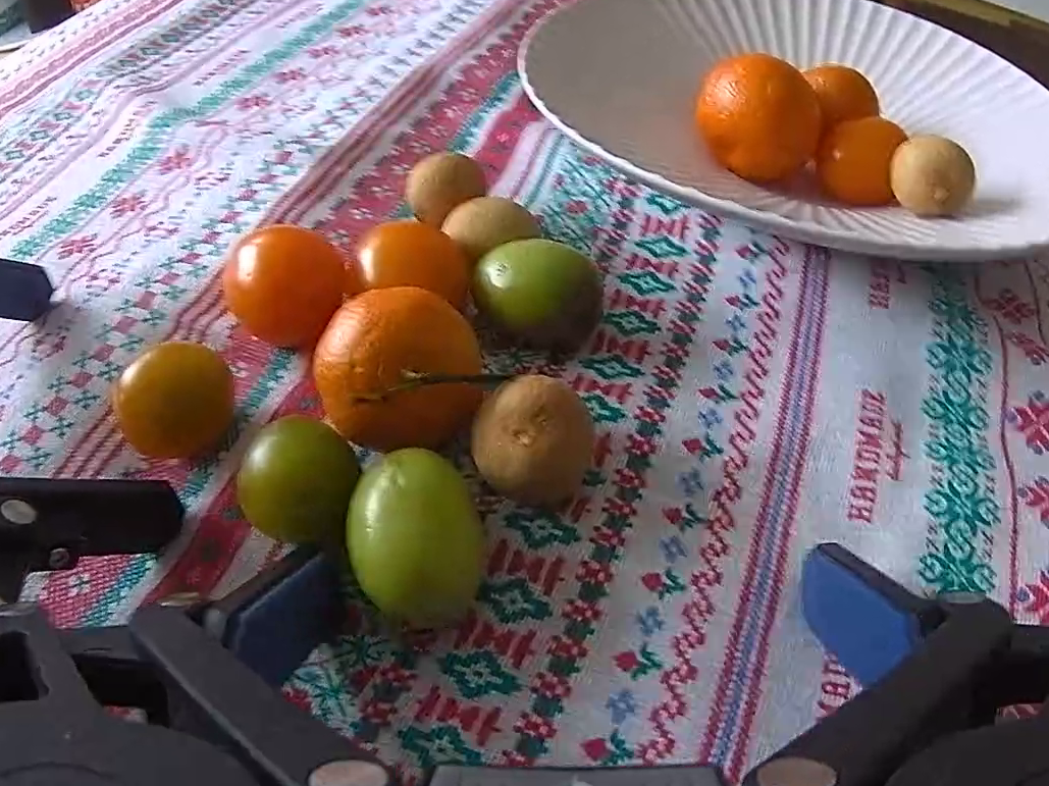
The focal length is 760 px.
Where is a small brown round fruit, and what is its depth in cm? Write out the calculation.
Position in the image: (534, 427)
Edge pixels: (509, 497), (557, 380)
Span in the image = sqrt((557 - 509)**2 + (497 - 380)**2) = 126 px
Actual span ~ 2.6 cm
Distance from the camera = focal length * actual span / span in the image = 760 * 2.6 / 126 = 15.7 cm
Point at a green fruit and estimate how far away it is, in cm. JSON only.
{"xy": [415, 537], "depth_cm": 13.7}
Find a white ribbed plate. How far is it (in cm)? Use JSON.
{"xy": [614, 68], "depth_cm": 26.8}
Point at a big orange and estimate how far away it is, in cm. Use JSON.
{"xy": [755, 105], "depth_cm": 22.4}
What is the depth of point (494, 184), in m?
0.258
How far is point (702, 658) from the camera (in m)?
0.139
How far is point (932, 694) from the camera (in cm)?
6.9
